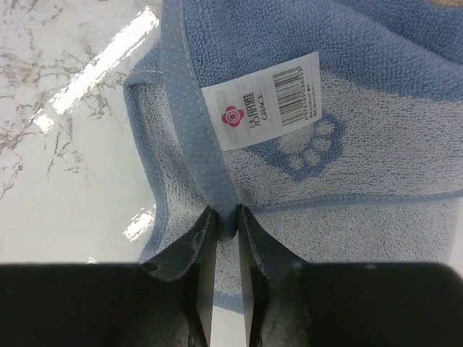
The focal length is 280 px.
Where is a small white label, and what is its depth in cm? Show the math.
Position in the image: (256, 108)
Endpoints: (211, 121), (319, 86)
Span in pixels = sqrt((319 - 211)**2 + (121 - 86)**2) = 114 px
Actual span ~ 5.2 cm
Distance = focal length * actual span / span in pixels = 280 * 5.2 / 114 = 12.8 cm
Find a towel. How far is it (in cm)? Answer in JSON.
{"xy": [360, 184], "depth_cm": 14.5}
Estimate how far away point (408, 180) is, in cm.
14.4
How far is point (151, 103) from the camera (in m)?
0.13
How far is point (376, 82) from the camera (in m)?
0.13
